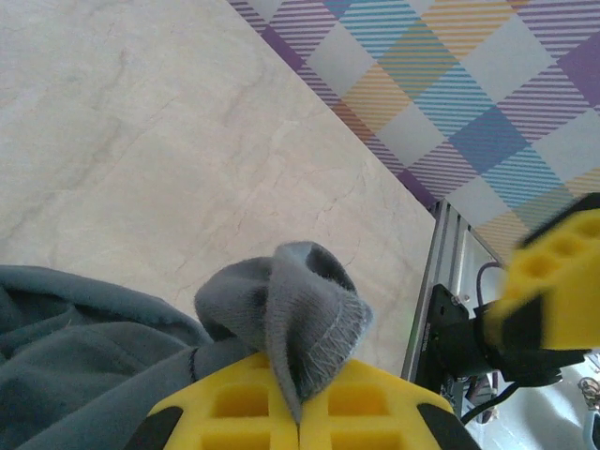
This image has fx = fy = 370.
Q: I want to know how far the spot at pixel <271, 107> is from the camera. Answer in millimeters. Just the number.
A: 491
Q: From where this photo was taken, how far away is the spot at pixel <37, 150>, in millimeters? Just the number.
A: 285
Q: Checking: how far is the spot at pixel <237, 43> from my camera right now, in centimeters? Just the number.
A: 51.2
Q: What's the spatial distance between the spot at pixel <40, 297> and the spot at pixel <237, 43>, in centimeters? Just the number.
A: 42.4
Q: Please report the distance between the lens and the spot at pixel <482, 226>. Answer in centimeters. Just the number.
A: 68.0
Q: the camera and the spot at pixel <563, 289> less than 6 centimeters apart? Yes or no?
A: No
